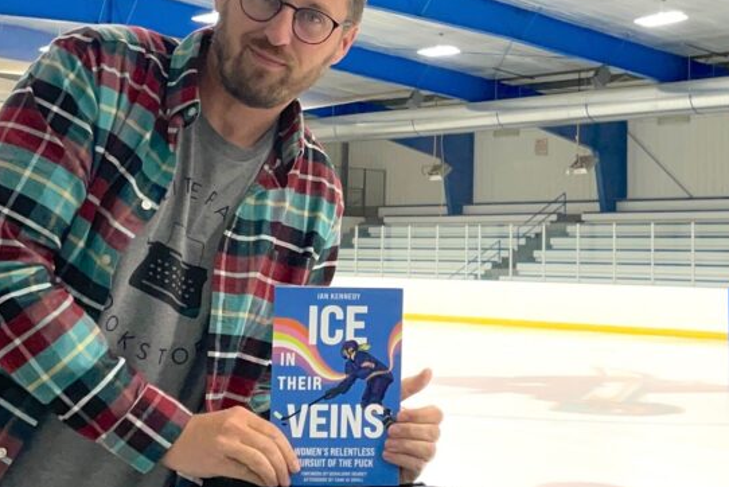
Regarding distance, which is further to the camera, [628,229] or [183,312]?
[628,229]

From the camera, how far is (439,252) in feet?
64.3

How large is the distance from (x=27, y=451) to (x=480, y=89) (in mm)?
22049

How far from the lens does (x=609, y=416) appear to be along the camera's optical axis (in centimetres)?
820

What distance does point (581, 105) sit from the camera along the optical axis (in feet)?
65.7

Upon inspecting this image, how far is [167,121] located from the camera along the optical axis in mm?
1594

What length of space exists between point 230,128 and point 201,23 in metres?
16.9

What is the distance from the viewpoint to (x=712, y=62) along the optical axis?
68.8ft

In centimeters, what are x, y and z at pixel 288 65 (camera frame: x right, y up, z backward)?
(-10, 24, -163)

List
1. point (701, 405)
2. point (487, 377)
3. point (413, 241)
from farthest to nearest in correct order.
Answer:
point (413, 241) > point (487, 377) > point (701, 405)

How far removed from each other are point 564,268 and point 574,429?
1065cm

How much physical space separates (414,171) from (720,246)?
524 inches

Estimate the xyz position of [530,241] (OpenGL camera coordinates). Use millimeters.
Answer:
(2581, 31, -18609)

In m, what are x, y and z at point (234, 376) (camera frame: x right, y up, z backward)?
(-0.18, -0.18, -1.67)

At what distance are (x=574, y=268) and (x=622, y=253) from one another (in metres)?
0.79

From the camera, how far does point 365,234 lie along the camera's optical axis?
22755 millimetres

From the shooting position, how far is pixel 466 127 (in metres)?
22.6

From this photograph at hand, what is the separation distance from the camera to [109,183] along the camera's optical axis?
5.06 ft

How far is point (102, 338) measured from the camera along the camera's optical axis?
147 centimetres

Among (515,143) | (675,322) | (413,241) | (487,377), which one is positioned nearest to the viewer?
(487,377)

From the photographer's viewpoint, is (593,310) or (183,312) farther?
(593,310)

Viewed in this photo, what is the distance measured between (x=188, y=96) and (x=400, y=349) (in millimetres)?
434

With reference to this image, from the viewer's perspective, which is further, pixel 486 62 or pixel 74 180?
pixel 486 62
